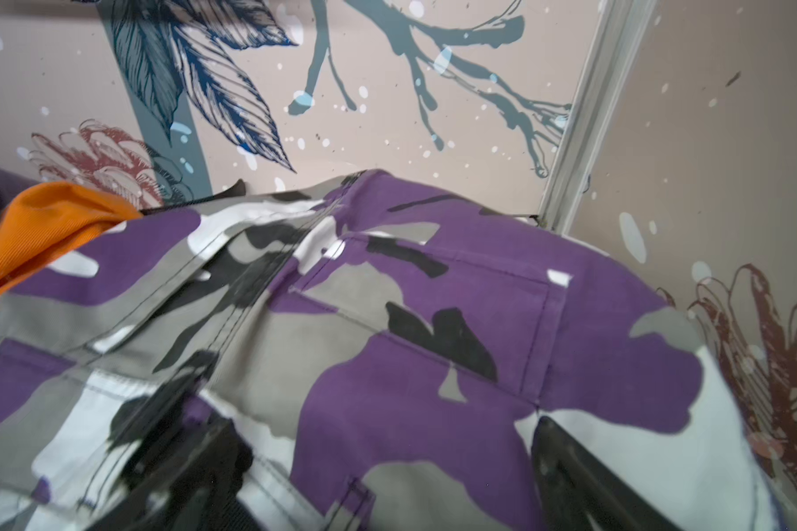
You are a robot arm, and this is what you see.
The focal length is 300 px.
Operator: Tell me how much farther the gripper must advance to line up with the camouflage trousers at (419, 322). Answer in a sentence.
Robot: Depth-wise, along the approach, the camouflage trousers at (419, 322) lies in front of the fingers by 6 centimeters.
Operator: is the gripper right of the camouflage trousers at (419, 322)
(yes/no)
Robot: No.
